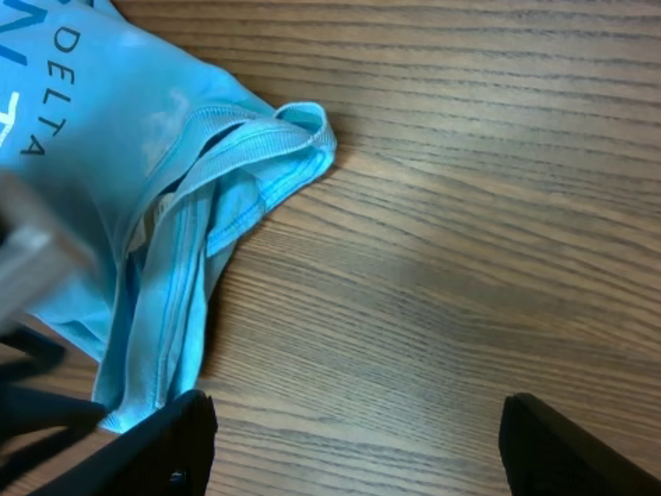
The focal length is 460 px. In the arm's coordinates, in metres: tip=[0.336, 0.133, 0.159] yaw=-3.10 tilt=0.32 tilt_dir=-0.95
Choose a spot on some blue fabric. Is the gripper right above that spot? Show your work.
Blue fabric: pixel (60, 98)
Spot straight below the gripper: (410, 263)
Offset right in the image ≈ -0.184 m
Offset up in the image ≈ 0.090 m
Image right, in the arm's axes = (cos(yaw), sin(yaw)) = (cos(-3.10), sin(-3.10)) = (-0.999, -0.042)
Image up, in the arm's axes = (-sin(yaw), cos(yaw)) = (0.042, -0.999)
Move = offset right × image right + offset up × image up = -0.184 × (-0.999, -0.042) + 0.090 × (0.042, -0.999) = (0.188, -0.082) m
New position = tip + move = (0.336, 0.133) + (0.188, -0.082) = (0.524, 0.051) m
Distance to move = √(0.188² + (-0.082)²) = 0.205 m
Lined up (within 0.02 m)? 0.205 ≥ 0.02, so no
